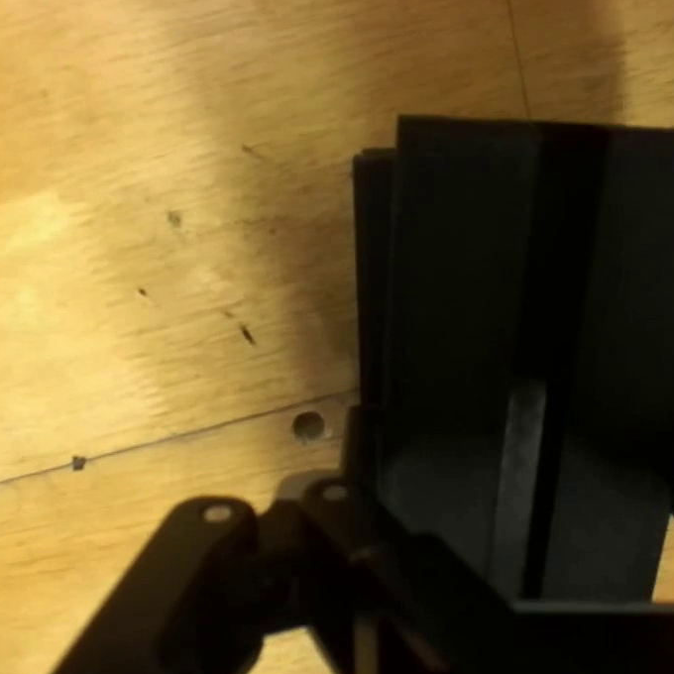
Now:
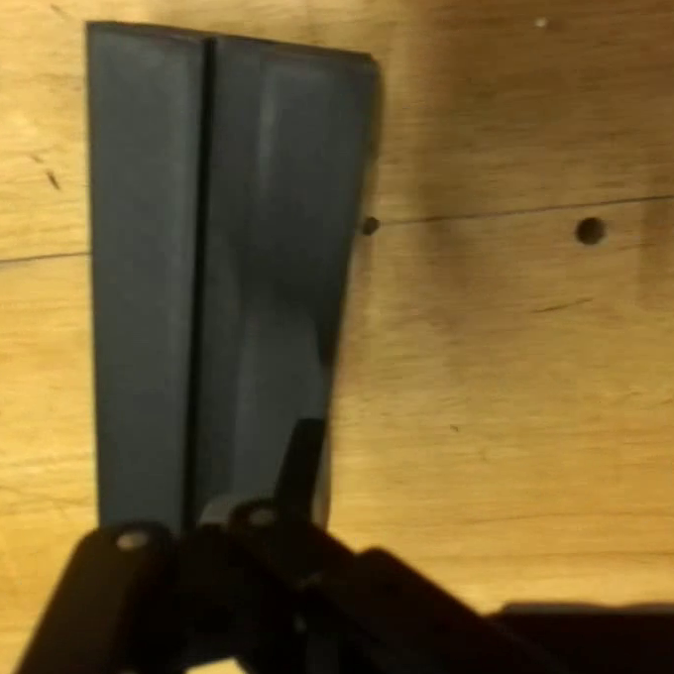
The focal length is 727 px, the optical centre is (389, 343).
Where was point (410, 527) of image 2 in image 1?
hidden
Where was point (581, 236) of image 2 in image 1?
out of view
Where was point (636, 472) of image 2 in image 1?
out of view
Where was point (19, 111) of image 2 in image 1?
[207, 266]
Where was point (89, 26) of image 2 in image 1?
[359, 161]
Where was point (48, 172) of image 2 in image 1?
[241, 327]
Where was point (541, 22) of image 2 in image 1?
out of view
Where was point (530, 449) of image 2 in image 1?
out of view
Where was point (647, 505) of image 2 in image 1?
out of view
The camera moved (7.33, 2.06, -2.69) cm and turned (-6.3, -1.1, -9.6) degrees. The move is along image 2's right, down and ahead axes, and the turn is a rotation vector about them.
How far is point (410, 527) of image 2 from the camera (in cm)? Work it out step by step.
Same point in image 1: hidden, so can't triangulate
Depth: about 28.7 cm
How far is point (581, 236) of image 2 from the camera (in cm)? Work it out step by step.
Same point in image 1: out of view, so can't triangulate
Depth: about 23.3 cm
